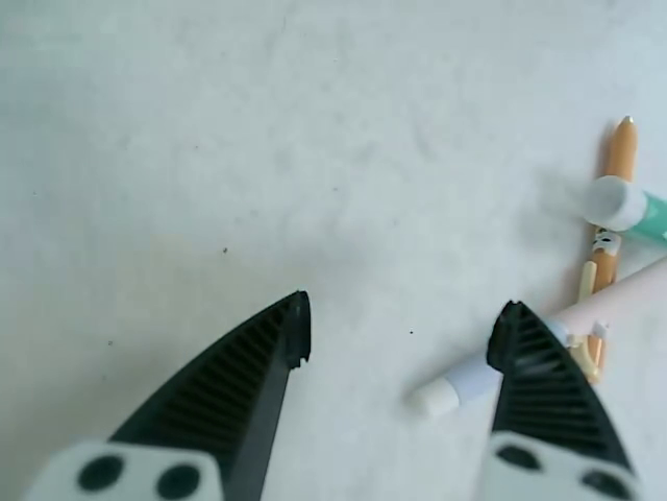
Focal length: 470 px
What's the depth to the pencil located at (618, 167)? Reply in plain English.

I'd estimate 22.3 cm.

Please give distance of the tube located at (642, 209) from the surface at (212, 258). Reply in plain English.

Approximately 16.5 cm.

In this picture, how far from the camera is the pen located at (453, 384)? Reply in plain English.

That's 17.1 cm.

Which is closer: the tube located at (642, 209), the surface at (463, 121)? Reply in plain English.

It's the tube located at (642, 209).

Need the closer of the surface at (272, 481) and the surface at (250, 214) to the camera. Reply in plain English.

The surface at (272, 481), by the look of it.

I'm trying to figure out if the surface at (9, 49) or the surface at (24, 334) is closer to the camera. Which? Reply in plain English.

the surface at (24, 334)

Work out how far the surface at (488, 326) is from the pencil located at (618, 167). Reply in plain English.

About 10.5 cm.

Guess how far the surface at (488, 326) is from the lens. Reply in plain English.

Maybe 19.0 cm.

